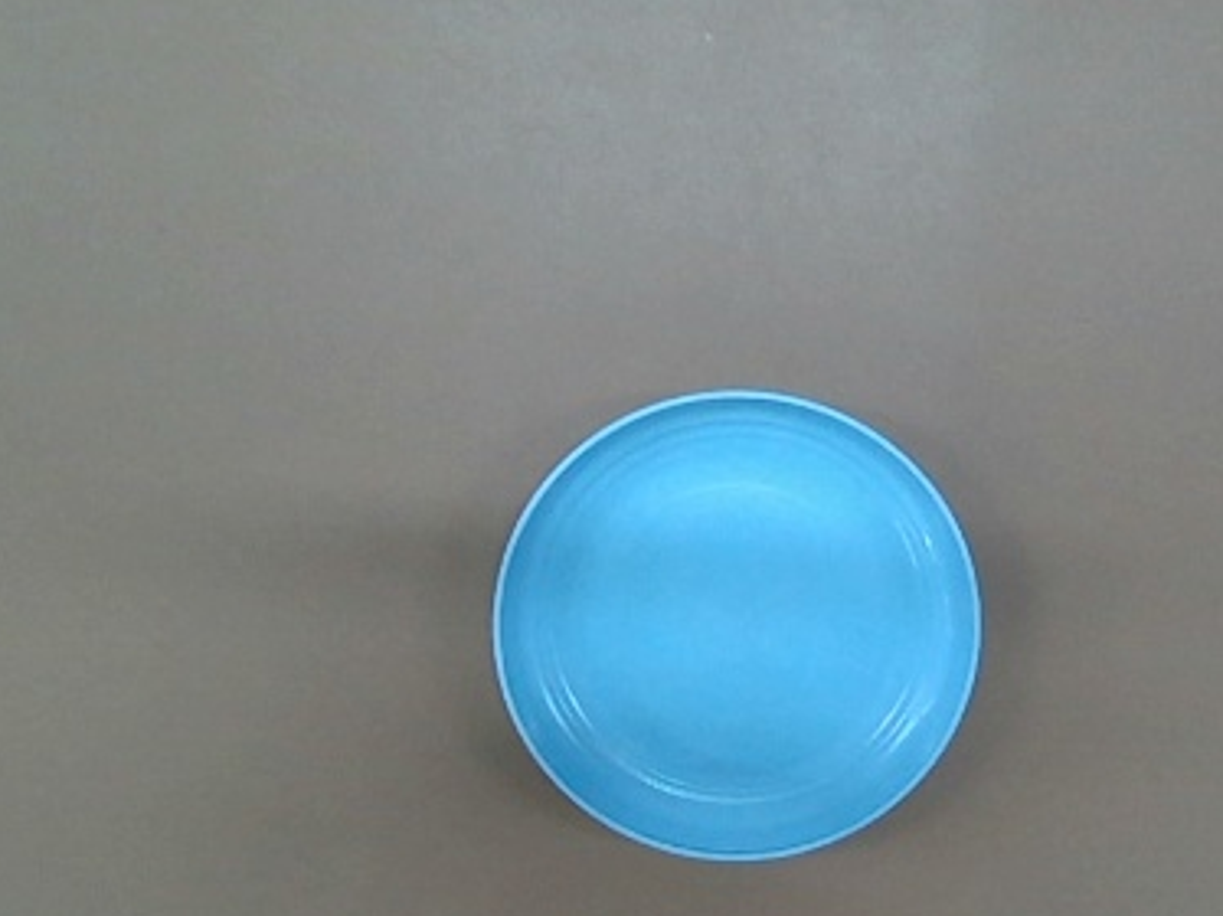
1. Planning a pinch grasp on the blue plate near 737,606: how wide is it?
I'd estimate 19.6 centimetres.
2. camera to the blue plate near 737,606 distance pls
Close to 53.0 centimetres.
